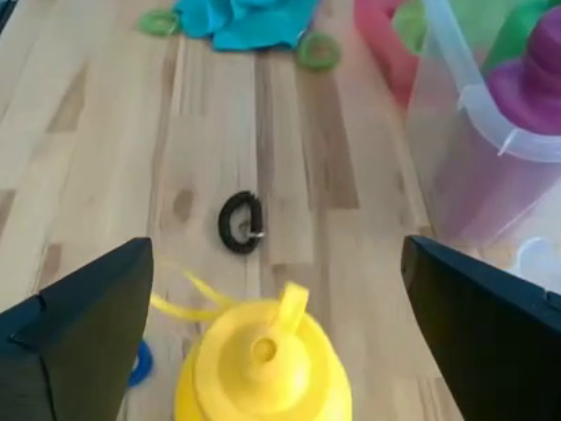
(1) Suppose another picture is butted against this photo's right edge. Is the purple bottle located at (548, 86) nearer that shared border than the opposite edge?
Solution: Yes
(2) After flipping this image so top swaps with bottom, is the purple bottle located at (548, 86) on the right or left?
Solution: Right
